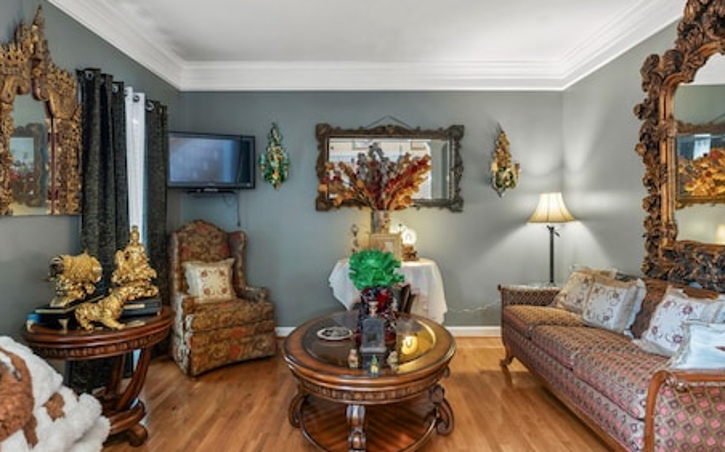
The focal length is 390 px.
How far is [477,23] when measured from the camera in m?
3.02

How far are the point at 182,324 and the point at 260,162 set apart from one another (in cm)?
172

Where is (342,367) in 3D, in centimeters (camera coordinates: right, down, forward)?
(-9, 67, 193)

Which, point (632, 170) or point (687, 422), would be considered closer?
point (687, 422)

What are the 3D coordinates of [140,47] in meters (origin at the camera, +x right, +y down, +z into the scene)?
(-1.84, -1.49, 3.22)

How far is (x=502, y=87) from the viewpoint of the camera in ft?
13.2

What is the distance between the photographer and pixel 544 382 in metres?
2.78

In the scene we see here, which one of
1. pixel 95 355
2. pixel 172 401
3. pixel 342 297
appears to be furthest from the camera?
pixel 342 297

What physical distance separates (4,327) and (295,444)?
1660mm

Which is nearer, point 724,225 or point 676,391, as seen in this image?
point 676,391

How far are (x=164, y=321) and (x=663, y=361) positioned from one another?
2.69 meters

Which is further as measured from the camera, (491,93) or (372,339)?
(491,93)

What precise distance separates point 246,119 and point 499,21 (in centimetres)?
258

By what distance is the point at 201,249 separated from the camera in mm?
3693

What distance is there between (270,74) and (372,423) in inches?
130

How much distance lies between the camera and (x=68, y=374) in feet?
8.48

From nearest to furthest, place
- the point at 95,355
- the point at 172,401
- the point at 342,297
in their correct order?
1. the point at 95,355
2. the point at 172,401
3. the point at 342,297

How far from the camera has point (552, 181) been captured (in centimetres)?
411

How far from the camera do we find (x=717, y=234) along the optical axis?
7.52ft

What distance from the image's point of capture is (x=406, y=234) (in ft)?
12.9

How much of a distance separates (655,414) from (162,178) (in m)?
3.73

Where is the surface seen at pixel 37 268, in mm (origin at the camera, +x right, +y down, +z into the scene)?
(-1879, 237, 2339)

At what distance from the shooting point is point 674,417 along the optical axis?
1.72 metres
